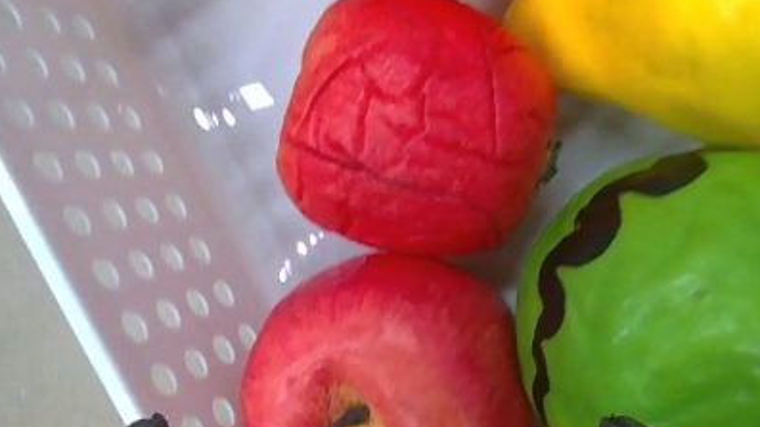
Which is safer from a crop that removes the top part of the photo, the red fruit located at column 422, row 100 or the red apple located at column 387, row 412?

the red apple

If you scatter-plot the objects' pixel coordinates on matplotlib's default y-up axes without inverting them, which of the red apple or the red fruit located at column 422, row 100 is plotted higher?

the red apple

